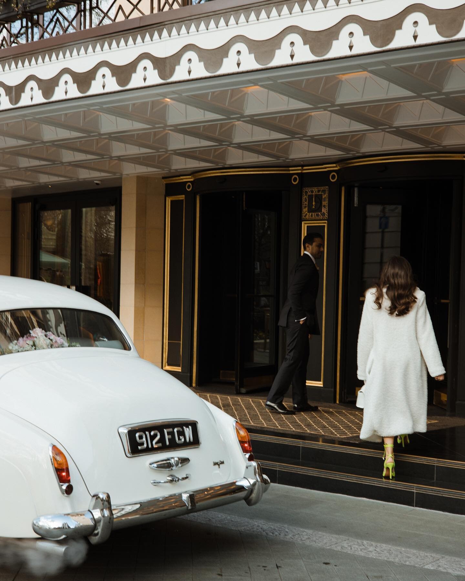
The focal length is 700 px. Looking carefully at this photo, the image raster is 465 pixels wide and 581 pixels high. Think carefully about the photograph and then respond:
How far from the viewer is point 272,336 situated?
10469 mm

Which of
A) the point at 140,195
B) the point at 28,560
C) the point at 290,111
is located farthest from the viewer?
the point at 140,195

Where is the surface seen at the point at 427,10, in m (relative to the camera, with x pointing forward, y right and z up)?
(4.78, 1.34, 1.92)

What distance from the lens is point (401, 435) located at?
20.6 feet

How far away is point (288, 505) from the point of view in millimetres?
5703

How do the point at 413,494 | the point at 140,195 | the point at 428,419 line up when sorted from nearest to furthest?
1. the point at 413,494
2. the point at 428,419
3. the point at 140,195

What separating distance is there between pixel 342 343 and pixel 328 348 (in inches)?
8.2

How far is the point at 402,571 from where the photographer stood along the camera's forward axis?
4234mm

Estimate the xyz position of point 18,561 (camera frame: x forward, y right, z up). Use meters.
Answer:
(3.73, -1.15, -1.45)

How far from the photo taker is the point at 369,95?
6.25m

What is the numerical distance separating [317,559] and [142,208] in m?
7.93

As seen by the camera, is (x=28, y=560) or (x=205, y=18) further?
(x=205, y=18)

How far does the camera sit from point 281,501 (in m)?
5.85

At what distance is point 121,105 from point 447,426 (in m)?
5.01

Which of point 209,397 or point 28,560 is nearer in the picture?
point 28,560

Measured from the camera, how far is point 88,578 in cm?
405

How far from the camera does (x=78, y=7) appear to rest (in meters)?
7.70

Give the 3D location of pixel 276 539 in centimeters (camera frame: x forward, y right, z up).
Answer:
(483, 31, -173)

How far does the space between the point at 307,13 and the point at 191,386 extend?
6.69 metres

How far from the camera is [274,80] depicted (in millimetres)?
5934

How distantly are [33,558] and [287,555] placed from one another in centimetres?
168

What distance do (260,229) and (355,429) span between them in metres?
3.82
